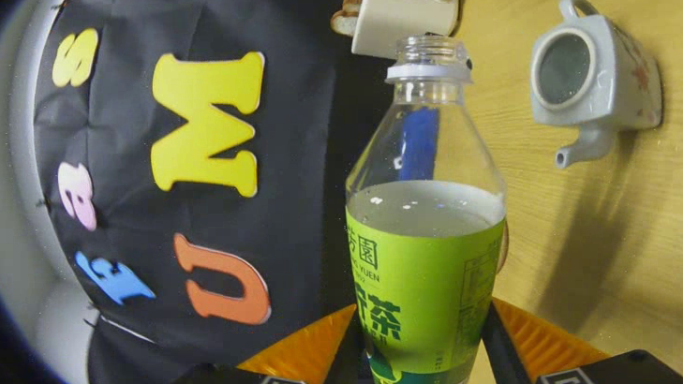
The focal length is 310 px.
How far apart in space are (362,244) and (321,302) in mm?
670

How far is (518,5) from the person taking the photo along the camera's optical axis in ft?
0.770

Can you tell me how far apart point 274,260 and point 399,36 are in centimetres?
58.5

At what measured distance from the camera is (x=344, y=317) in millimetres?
128

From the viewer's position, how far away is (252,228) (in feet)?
2.153

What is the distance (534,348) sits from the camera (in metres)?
0.076

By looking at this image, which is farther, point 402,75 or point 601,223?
point 601,223

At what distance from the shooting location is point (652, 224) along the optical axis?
10.1cm

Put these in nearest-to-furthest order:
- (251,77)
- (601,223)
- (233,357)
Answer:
(601,223) → (251,77) → (233,357)

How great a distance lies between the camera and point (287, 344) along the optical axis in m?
0.105

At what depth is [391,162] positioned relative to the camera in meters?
0.095

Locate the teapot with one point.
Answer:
(593, 81)

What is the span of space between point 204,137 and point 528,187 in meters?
0.616

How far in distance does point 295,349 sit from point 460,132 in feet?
0.365

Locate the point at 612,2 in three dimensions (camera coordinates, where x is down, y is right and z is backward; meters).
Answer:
(-0.170, 0.192, -0.105)

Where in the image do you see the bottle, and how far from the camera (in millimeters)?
(426, 252), 85 millimeters

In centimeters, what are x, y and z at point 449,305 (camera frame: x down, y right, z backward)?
(4.5, 3.5, -9.0)

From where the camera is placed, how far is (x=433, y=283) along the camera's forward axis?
3.45 inches
